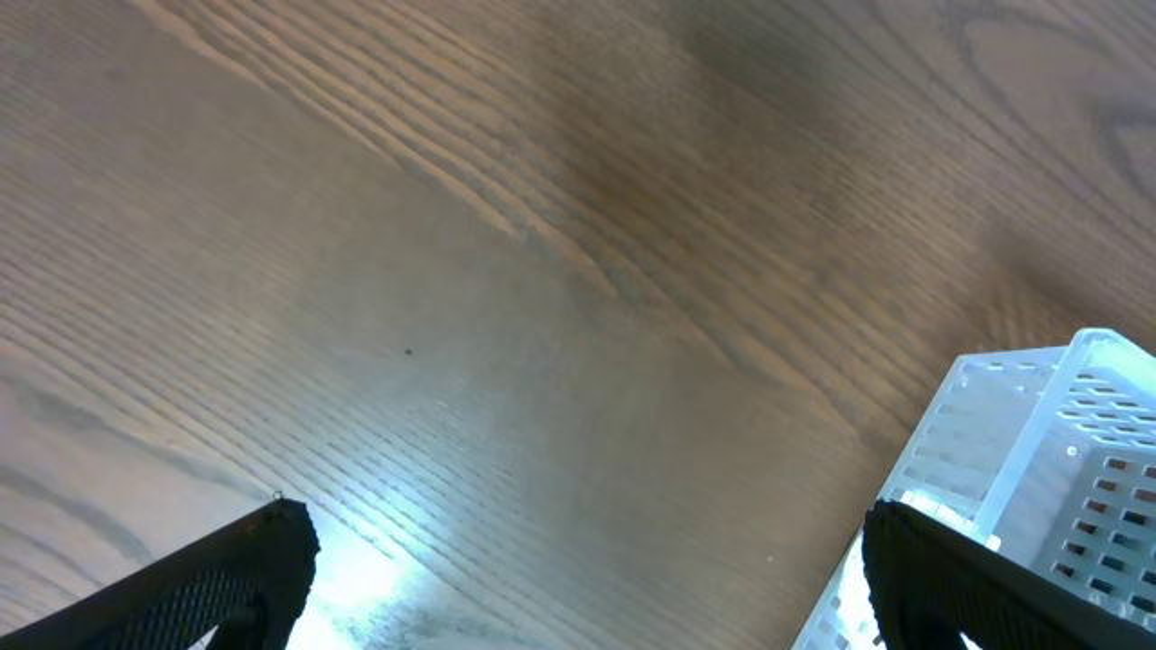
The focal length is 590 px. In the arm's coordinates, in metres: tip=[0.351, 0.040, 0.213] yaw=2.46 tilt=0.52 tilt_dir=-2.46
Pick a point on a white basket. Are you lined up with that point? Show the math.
White basket: pixel (1057, 457)
Where the gripper would land: (531, 410)
Gap right in the picture ≈ 0.307 m
Gap up in the picture ≈ -0.028 m
Picture right, in the arm's axes = (cos(yaw), sin(yaw)) = (cos(2.46), sin(2.46)) = (-0.777, 0.630)
Picture up, in the arm's axes = (-sin(yaw), cos(yaw)) = (-0.630, -0.777)
Move = gap right * picture right + gap up * picture up = 0.307 * (-0.777, 0.630) + (-0.028) * (-0.630, -0.777) = (-0.221, 0.215) m
Goal = tip + move = (0.351, 0.040) + (-0.221, 0.215) = (0.130, 0.255) m
Distance to move = sqrt((-0.221)^2 + 0.215^2) = 0.308 m
Lined up (within 0.02 m)? 0.308 >= 0.02, so no
